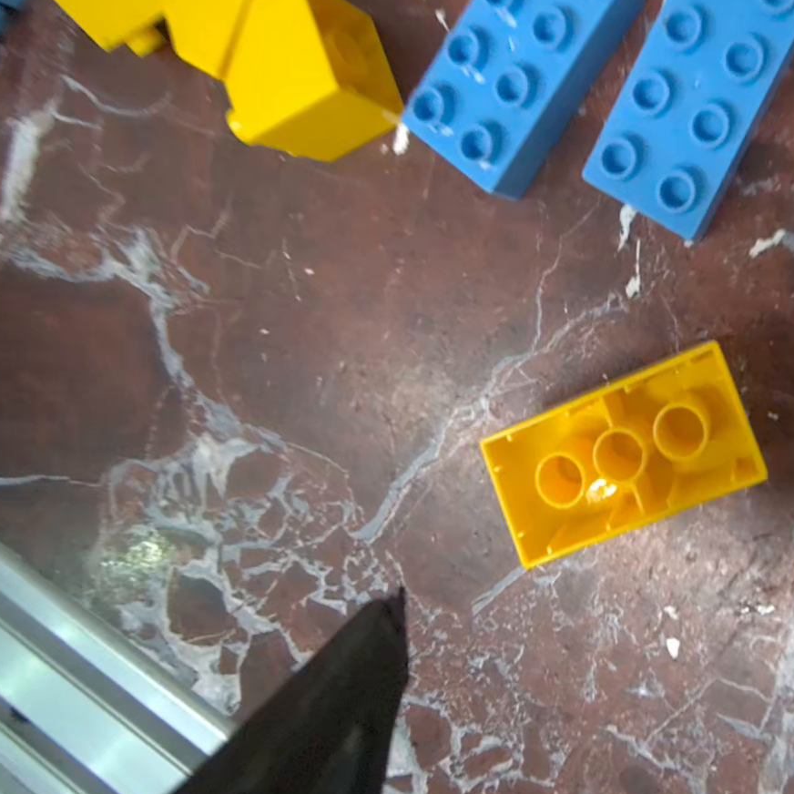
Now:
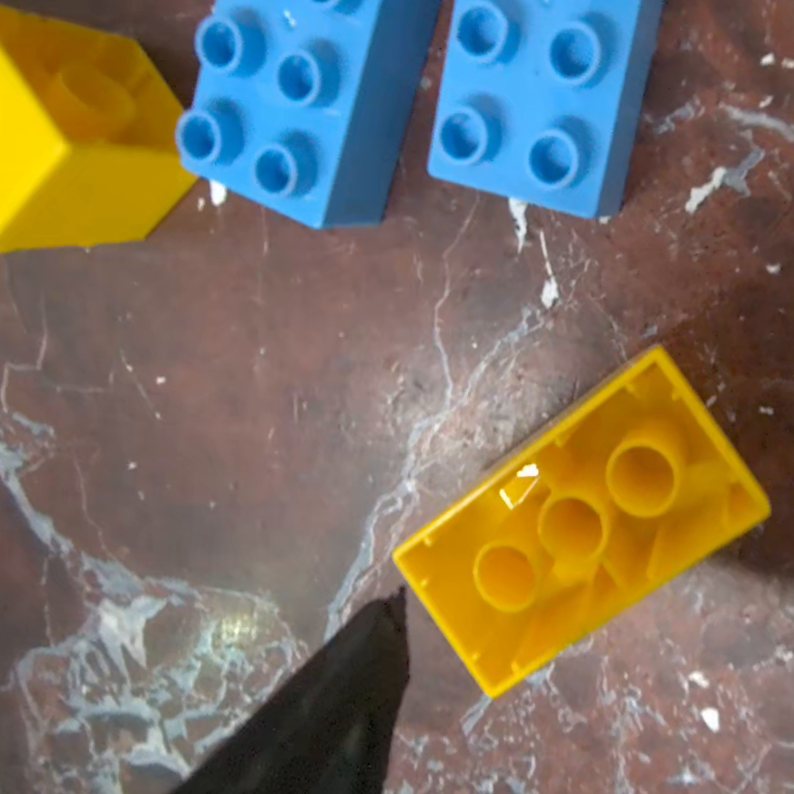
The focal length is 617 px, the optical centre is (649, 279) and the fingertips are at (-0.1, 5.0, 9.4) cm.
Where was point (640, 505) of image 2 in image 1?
[673, 452]
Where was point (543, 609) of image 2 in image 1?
[578, 514]
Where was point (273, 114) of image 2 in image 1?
[482, 105]
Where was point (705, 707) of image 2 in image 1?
[670, 636]
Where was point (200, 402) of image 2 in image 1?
[336, 296]
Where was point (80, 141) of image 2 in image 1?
[343, 85]
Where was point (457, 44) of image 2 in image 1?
[630, 97]
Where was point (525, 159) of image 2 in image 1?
[657, 186]
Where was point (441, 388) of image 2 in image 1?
[531, 335]
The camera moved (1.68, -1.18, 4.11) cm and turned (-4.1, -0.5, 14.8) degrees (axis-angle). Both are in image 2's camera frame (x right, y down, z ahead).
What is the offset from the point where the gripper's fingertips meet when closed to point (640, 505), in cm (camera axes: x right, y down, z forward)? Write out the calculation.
In image 1: (673, 452)
Lens distortion: small
Corrected for the turn = (673, 452) rotated by (4.1, 0.5, -14.8) degrees = (715, 394)
Disparity in y = 394 - 505 = -111 px
Pixels from centre = 394 - 279 = 115 px
Depth = (focal length * move down - pixels from centre * move ahead) / disparity = (617 * (-1.18) - 115 * 4.11) / (-111) = (-728.06 - 472.65) / (-111) = -1200.71 / (-111) = 10.8 cm
Right of the camera ~ -0.2 cm
Down from the camera ~ 3.7 cm
From the fingertips = (right, down, depth) - fingertips = (-0.2, 3.7, 10.8) - (-0.1, 5.0, 9.4) = (-0.1, -1.3, 1.4) cm
Between the fingers? no
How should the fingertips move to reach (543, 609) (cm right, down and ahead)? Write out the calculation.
In image 1: (578, 514)
Lens distortion: small
Corrected for the turn = (578, 514) rotated by (4.1, 0.5, -14.8) degrees = (640, 474)
Disparity in y = 474 - 609 = -135 px
Pixels from centre = 474 - 279 = 195 px
Depth = (focal length * move down - pixels from centre * move ahead) / disparity = (617 * (-1.18) - 195 * 4.11) / (-135) = (-728.06 - 801.45) / (-135) = -1529.51 / (-135) = 11.3 cm
Right of the camera ~ -1.9 cm
Down from the camera ~ 5.7 cm
From the fingertips = (right, down, depth) - fingertips = (-1.9, 5.7, 11.3) - (-0.1, 5.0, 9.4) = (-1.8, 0.7, 1.9) cm
Between the fingers? maybe
